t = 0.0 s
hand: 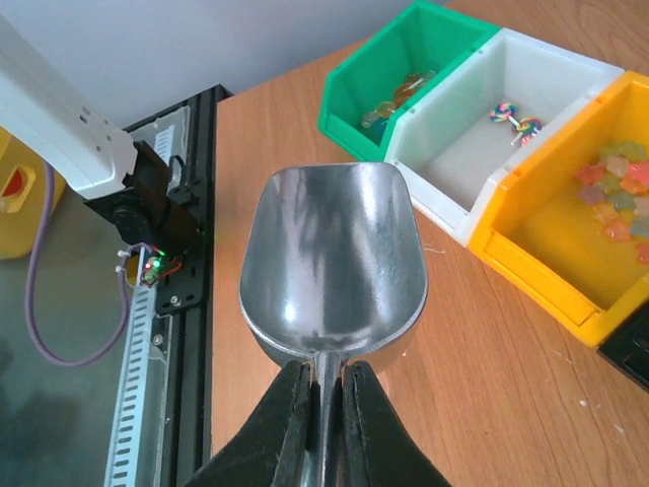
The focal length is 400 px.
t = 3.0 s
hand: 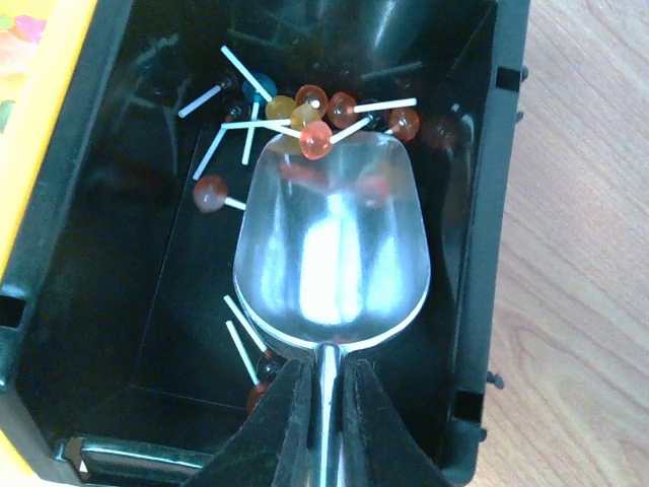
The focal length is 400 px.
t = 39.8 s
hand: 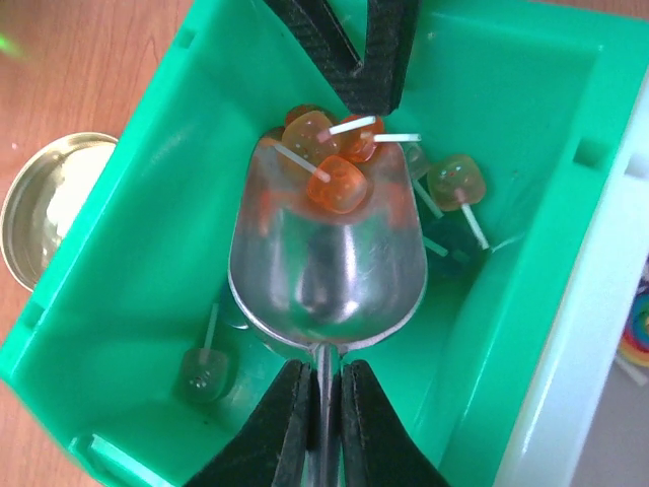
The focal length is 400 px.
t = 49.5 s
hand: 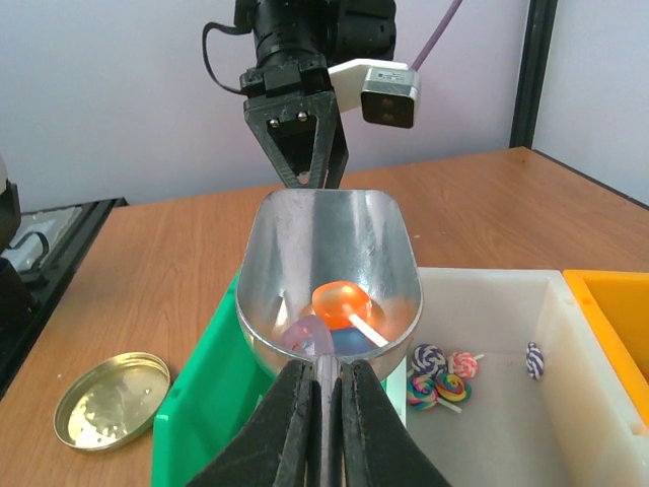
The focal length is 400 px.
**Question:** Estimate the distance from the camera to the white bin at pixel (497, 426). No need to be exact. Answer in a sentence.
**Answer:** The scene depth at the white bin at pixel (497, 426) is 11in.

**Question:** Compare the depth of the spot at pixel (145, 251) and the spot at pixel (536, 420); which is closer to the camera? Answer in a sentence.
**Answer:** Of the spot at pixel (536, 420) and the spot at pixel (145, 251), the one nearer the lens is the spot at pixel (536, 420).

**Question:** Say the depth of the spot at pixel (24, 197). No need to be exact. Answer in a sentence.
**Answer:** Judging by eye, the spot at pixel (24, 197) is 26in from the camera.

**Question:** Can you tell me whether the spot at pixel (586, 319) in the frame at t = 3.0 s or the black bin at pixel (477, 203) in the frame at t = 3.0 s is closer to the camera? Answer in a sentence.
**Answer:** Comparing the spot at pixel (586, 319) in the frame at t = 3.0 s with the black bin at pixel (477, 203) in the frame at t = 3.0 s, the nearer to the camera is the black bin at pixel (477, 203) in the frame at t = 3.0 s.

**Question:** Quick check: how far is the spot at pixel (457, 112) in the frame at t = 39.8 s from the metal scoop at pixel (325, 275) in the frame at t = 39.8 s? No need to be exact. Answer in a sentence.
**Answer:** The 3D distance between the spot at pixel (457, 112) in the frame at t = 39.8 s and the metal scoop at pixel (325, 275) in the frame at t = 39.8 s comes to 3in.

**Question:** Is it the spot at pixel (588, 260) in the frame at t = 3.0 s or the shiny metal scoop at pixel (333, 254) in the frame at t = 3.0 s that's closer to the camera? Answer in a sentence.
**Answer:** Of the spot at pixel (588, 260) in the frame at t = 3.0 s and the shiny metal scoop at pixel (333, 254) in the frame at t = 3.0 s, the camera is closer to the shiny metal scoop at pixel (333, 254) in the frame at t = 3.0 s.

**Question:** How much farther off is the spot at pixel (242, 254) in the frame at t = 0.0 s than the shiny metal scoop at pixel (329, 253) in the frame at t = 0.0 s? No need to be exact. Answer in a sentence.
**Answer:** Along the optical axis, the spot at pixel (242, 254) in the frame at t = 0.0 s is offset behind the shiny metal scoop at pixel (329, 253) in the frame at t = 0.0 s by 14in.

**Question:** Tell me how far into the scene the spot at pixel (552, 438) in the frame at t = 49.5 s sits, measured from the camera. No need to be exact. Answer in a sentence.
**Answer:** The z-distance from the camera to the spot at pixel (552, 438) in the frame at t = 49.5 s is 10in.

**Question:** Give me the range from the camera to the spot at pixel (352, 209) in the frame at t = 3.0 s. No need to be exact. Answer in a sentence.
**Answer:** The range from the camera to the spot at pixel (352, 209) in the frame at t = 3.0 s is 5in.

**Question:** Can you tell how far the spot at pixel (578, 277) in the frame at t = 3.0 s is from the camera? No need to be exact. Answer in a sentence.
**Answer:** The image puts the spot at pixel (578, 277) in the frame at t = 3.0 s at a depth of 7in.

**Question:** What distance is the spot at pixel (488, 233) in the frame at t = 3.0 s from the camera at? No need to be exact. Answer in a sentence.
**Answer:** The distance from the camera to the spot at pixel (488, 233) in the frame at t = 3.0 s is 4in.

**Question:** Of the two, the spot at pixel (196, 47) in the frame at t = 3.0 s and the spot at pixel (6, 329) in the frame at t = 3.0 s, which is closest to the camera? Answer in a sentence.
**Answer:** The nearer to the camera, of the spot at pixel (196, 47) in the frame at t = 3.0 s and the spot at pixel (6, 329) in the frame at t = 3.0 s, is the spot at pixel (6, 329) in the frame at t = 3.0 s.

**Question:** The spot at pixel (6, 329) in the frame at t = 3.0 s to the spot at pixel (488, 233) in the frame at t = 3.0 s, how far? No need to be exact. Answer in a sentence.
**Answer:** In the real scene, the spot at pixel (6, 329) in the frame at t = 3.0 s and the spot at pixel (488, 233) in the frame at t = 3.0 s are separated by 5in, point to point.

